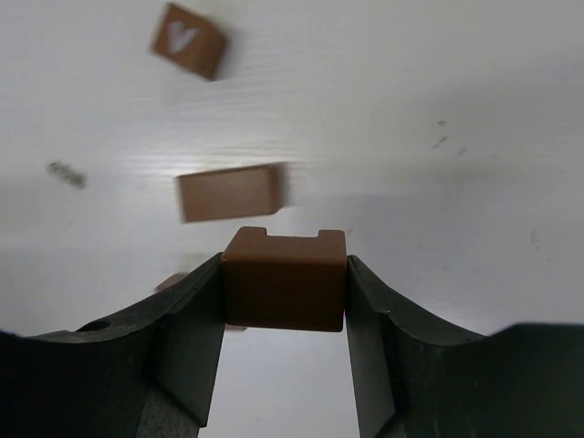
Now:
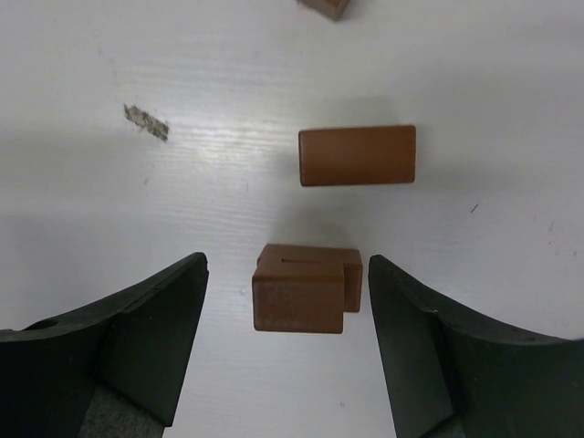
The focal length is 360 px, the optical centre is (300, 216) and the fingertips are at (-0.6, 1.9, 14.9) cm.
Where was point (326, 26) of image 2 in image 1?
[204, 85]
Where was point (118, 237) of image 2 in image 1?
[54, 271]
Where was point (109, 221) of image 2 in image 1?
[46, 258]
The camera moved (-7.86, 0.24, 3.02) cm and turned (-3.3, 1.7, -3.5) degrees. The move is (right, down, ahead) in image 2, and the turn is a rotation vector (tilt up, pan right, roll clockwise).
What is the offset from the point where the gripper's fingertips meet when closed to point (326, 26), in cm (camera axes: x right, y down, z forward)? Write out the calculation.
Same point in image 1: (204, 85)
Lens distortion: small
Corrected for the turn = (204, 85) rotated by (3.3, -1.7, 3.5) degrees = (199, 54)
Disparity in x = 199 − 326 = -127 px
Pixels from centre = 199 − 300 = -101 px
Depth = (focal length × move right − pixels from centre × move ahead) ÷ disparity = (360 × (-7.86) − (-101) × 3.02) ÷ (-127) = (-2829.6 − (-305.02)) ÷ (-127) = -2524.58 ÷ (-127) = 19.9 cm
Right of the camera ≈ 1.4 cm
Down from the camera ≈ -10.7 cm
From the fingertips = (right, down, depth) − fingertips = (1.4, -10.7, 19.9) − (-0.6, 1.9, 14.9) = (2.0, -12.6, 5.0) cm
Between the fingers? no
